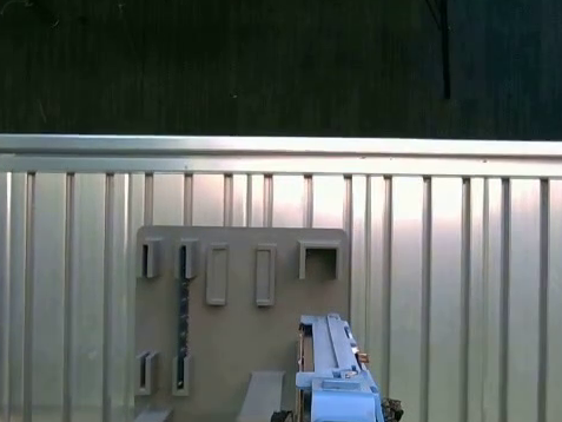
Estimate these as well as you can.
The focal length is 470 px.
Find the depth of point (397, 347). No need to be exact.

45 centimetres

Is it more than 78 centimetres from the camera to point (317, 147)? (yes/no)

no

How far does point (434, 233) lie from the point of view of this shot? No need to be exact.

46 centimetres

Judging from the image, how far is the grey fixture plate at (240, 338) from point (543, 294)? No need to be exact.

31 centimetres

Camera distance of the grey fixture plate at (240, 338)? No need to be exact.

45 centimetres

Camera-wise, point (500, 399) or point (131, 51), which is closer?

point (500, 399)

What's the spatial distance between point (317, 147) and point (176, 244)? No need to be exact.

17 centimetres

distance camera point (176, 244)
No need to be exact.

45 centimetres

